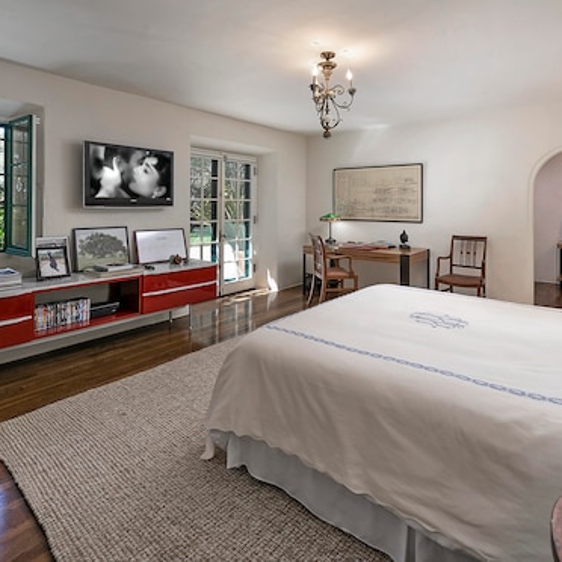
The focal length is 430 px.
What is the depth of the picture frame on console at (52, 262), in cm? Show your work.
Edges: (35, 262), (69, 262)
Real size ~ 28.7 cm
Apparent size = 69 - 35 = 34 px
Distance from the camera = focal length * real size / apparent size = 430 * 28.7 / 34 = 363.0 cm
